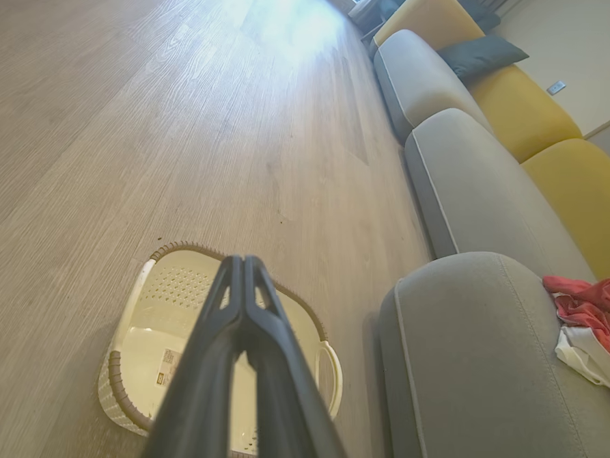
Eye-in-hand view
the surface at (x=446, y=378) depth (from camera): 636 mm.
camera distance difference the surface at (x=328, y=186) vs the surface at (x=480, y=318): 501 mm.
camera depth of the surface at (x=37, y=383): 363 mm.
the surface at (x=460, y=14) camera range: 2624 mm.
